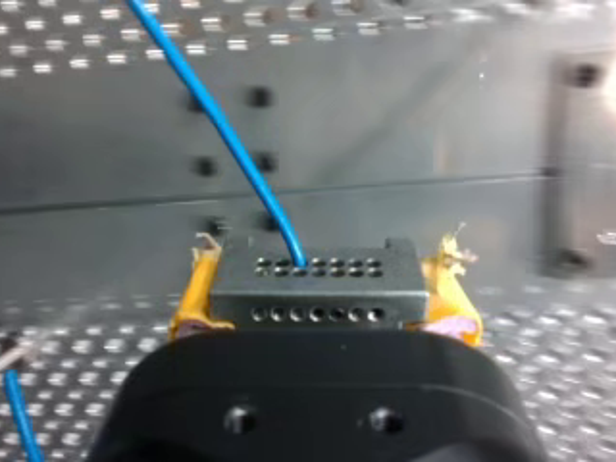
Q: Estimate, in the real 3D scene, the distance from pixel (256, 199) to the black connector block at (295, 299).
A: 18 cm
Q: I'm trying to tell which is farther from the camera, the black connector block at (295, 299) or pixel (461, 118).
A: Pixel (461, 118)
Q: Which is at less depth: pixel (256, 199) or pixel (376, 387)?
A: Pixel (376, 387)
Q: Work out how far pixel (461, 118) is from pixel (74, 193).
A: 20 cm
Q: What's the distance to pixel (299, 337) from the camera position?
A: 8 cm
Q: Distance, pixel (376, 387) to pixel (251, 351)?
A: 2 cm
